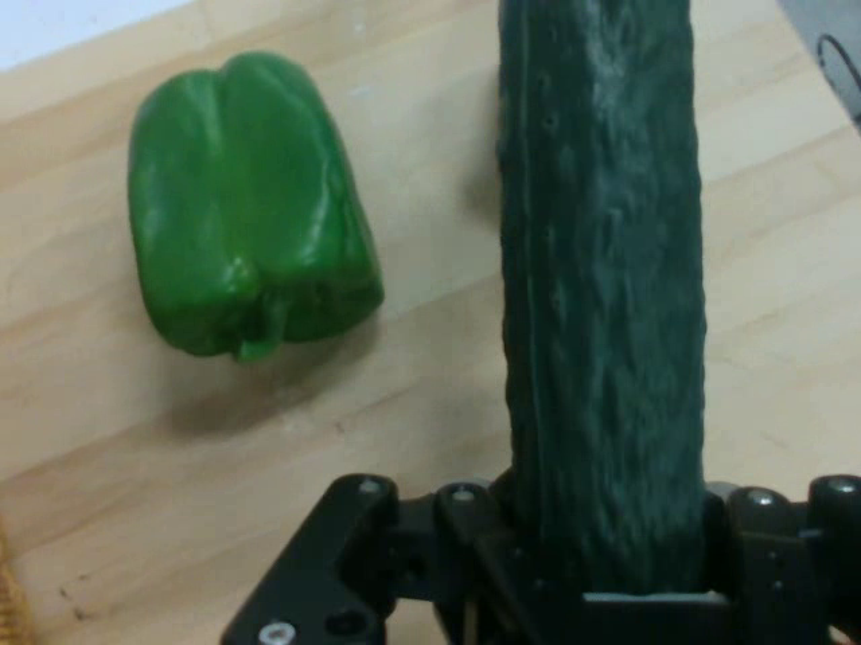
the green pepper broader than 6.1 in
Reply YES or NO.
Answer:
NO
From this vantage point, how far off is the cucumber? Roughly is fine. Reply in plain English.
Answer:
From the viewpoint of this photo, the cucumber is 5 in away.
